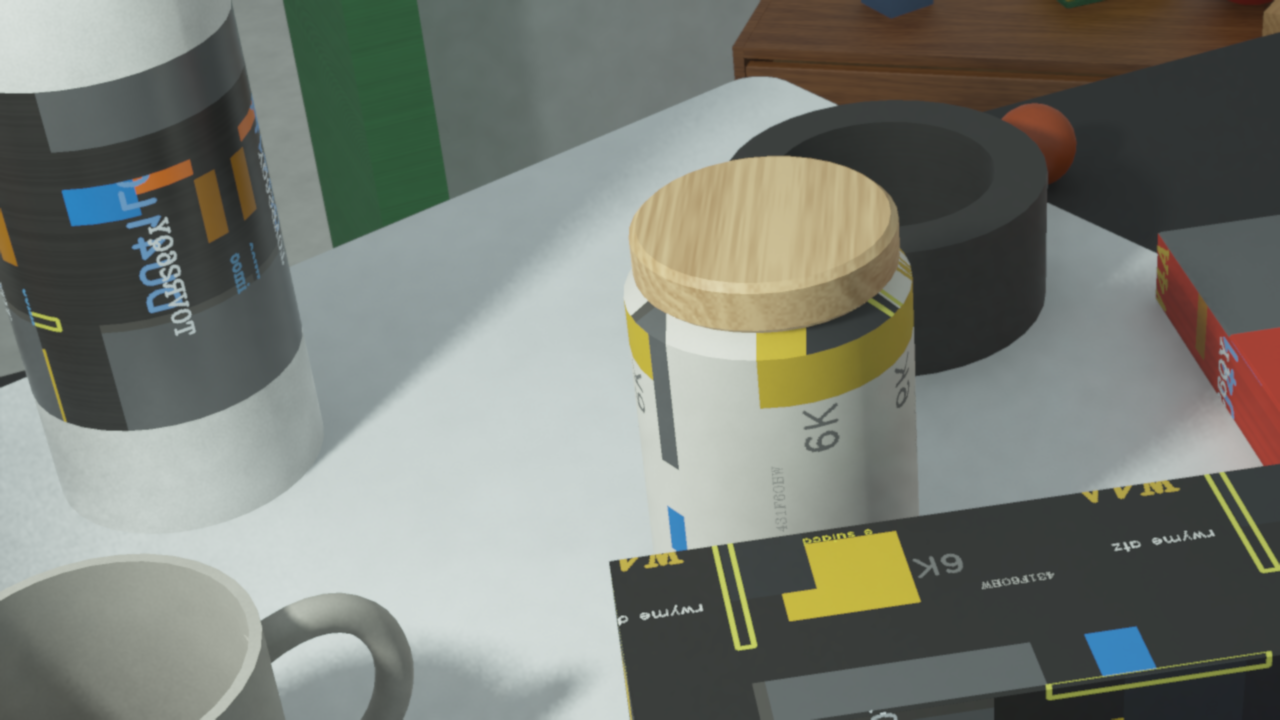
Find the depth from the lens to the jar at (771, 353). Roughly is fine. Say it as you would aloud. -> fifty-four centimetres
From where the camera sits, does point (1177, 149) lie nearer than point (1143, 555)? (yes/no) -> no
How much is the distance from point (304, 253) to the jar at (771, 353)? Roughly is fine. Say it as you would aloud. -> two hundred seventeen centimetres
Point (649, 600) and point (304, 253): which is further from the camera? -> point (304, 253)
